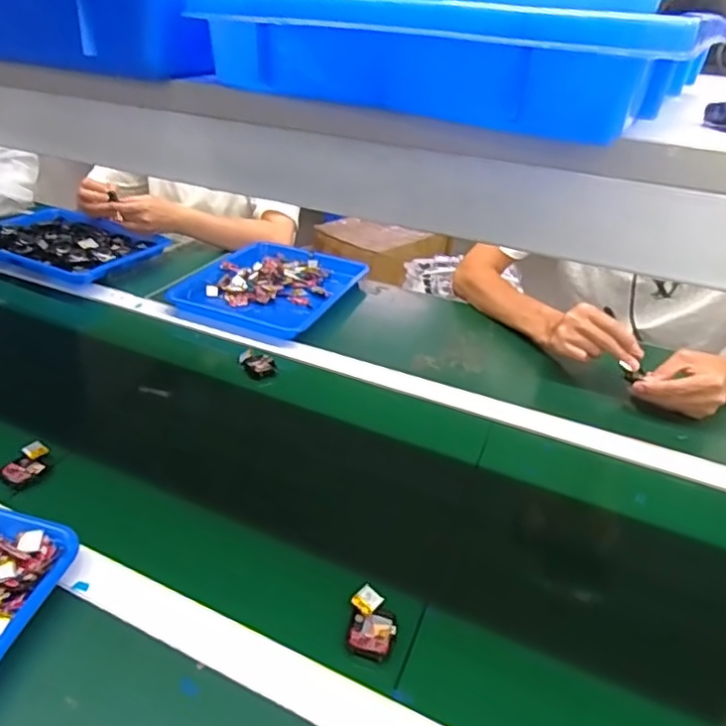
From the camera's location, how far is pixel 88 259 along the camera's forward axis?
38.34 inches

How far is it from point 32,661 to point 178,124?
415mm

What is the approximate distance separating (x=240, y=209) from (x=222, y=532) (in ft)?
2.420

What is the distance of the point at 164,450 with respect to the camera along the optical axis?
1248 mm

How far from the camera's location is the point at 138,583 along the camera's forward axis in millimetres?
556

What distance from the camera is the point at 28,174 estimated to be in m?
1.176

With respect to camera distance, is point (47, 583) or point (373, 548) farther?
point (373, 548)

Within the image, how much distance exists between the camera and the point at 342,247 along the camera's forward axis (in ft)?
7.837

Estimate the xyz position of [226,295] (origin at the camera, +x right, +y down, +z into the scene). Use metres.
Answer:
(-0.222, -0.111, 0.970)

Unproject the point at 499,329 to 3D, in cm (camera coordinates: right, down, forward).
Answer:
(21.5, -5.5, 100.5)

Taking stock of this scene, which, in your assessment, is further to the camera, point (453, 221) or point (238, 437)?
point (238, 437)

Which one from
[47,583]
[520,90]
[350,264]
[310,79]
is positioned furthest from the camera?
[350,264]

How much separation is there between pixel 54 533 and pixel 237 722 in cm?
22.1

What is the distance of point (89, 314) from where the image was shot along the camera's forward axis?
104.9 centimetres

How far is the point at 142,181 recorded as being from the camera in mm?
1311

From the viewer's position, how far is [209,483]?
1.260 meters

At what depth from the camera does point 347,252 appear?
7.695 ft

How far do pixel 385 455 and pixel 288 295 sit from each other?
46.6cm

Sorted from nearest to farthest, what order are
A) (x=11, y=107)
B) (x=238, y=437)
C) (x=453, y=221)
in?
1. (x=453, y=221)
2. (x=11, y=107)
3. (x=238, y=437)

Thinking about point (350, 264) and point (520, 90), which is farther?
point (350, 264)

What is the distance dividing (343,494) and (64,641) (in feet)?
2.794

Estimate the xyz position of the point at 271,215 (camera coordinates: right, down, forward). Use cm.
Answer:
(-18.0, -28.8, 116.5)

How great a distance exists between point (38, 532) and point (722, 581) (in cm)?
94.5
